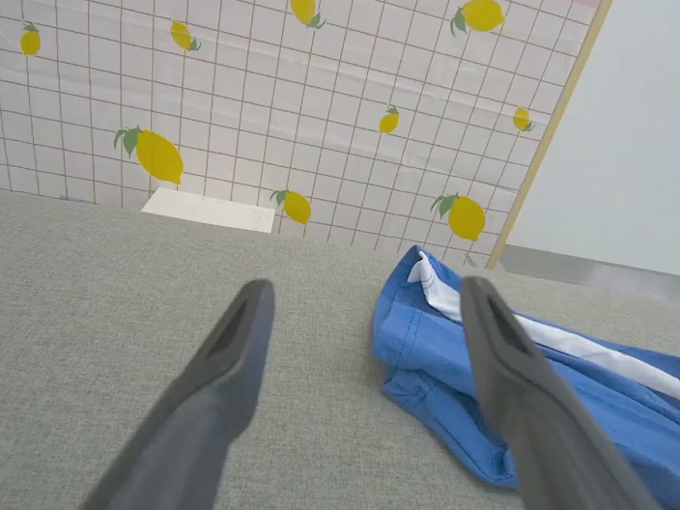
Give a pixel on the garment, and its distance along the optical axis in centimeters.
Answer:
[650, 413], 25.4 centimeters

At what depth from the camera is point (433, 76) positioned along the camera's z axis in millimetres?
794

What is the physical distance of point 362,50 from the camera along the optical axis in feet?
2.523

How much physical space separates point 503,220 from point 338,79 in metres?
0.426

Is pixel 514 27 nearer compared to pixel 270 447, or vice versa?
pixel 270 447

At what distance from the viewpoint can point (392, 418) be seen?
0.791ft

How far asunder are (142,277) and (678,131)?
1147mm

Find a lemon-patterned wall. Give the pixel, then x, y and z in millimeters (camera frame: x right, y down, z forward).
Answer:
(167,73), at (-285, -300, 774)

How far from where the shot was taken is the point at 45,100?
2.591 feet

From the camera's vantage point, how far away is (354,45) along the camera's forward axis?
76.4 centimetres

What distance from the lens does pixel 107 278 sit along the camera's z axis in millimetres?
294

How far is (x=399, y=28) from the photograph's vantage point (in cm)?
75.3

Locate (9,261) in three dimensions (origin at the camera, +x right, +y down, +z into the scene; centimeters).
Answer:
(-20.7, 0.4, 29.1)

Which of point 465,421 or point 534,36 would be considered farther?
point 534,36

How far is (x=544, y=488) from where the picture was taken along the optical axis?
0.211ft

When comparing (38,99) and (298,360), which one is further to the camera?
(38,99)

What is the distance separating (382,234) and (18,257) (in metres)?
0.711

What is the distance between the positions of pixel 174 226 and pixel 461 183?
25.34 inches

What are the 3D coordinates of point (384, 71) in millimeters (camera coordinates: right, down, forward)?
(74, -309, 786)
